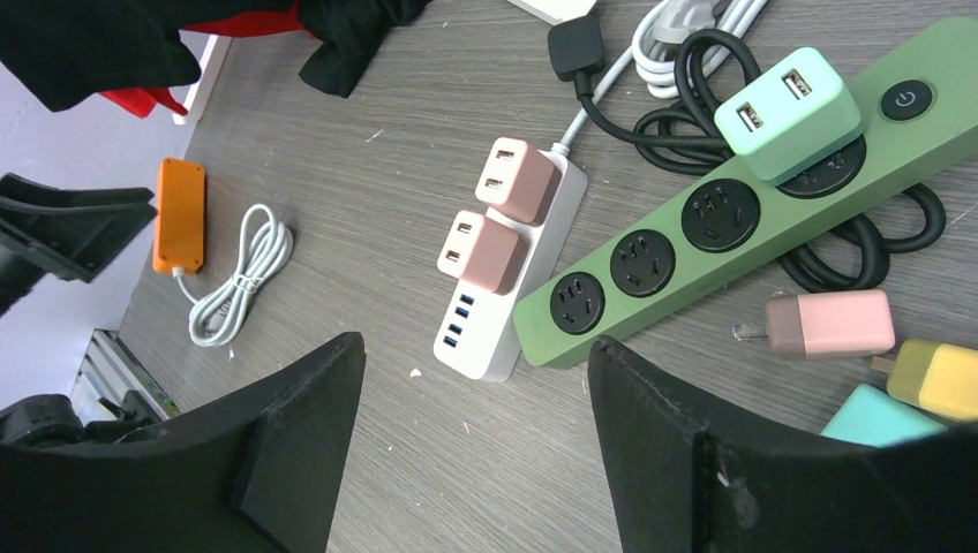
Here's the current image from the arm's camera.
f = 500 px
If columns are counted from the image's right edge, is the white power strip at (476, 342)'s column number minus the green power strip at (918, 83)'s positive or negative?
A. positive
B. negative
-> A. positive
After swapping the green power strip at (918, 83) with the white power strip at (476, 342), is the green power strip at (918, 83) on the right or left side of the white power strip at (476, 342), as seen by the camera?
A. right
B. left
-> B. left
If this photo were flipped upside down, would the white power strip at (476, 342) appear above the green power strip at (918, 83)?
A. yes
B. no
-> A. yes
